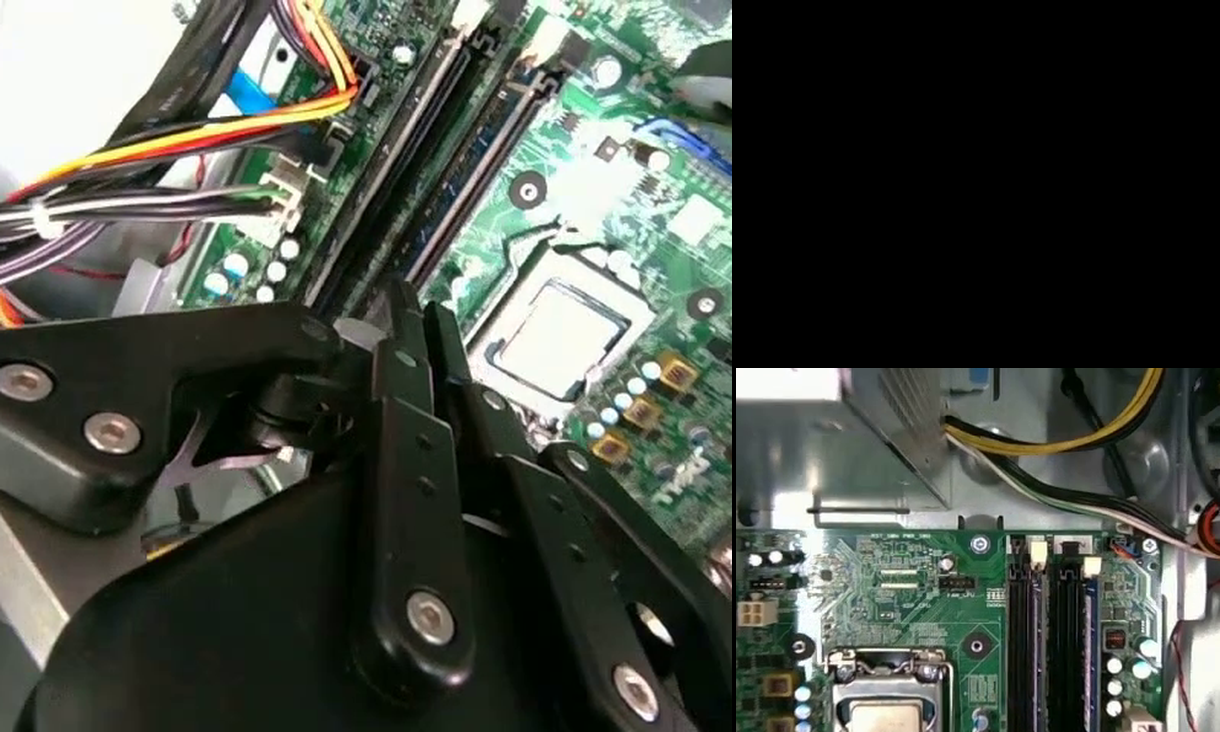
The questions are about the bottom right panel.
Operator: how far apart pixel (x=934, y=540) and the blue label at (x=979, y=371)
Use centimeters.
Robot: 7.9 cm
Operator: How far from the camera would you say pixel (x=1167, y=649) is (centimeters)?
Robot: 21.4 cm
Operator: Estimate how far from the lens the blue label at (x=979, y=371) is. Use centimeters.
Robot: 22.2 cm
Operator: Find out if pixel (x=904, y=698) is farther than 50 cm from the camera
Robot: no
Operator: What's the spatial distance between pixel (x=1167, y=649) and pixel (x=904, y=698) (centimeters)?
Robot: 11.9 cm
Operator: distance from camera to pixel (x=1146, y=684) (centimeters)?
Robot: 20.0 cm
